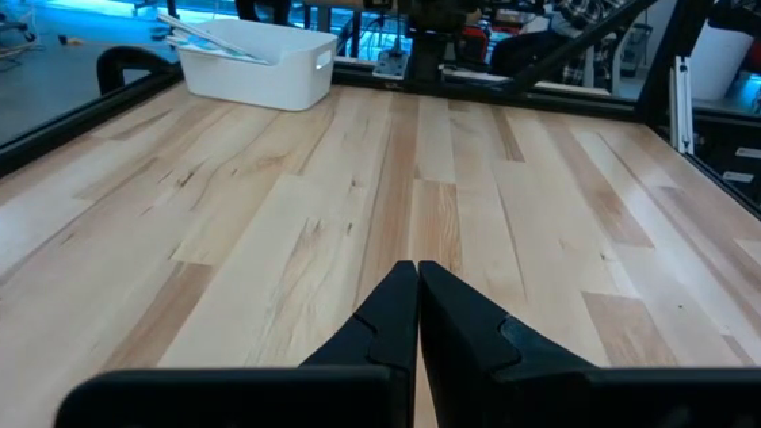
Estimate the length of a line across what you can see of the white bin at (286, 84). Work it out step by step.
True span ≈ 20.6 cm
Edges: (178, 51), (331, 75)
Span in the image = √((331 - 178)² + (75 - 51)²) = 155 px
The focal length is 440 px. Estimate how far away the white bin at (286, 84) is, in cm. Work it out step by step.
Distance from the camera = focal length · true span / span in the image = 440 · 20.6 / 155 = 58.5 cm
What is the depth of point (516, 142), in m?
0.57
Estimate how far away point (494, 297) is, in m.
0.32
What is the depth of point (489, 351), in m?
0.06
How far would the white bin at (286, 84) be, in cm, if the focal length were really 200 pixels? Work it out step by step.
Distance from the camera = focal length · true span / span in the image = 200 · 20.6 / 155 = 26.6 cm
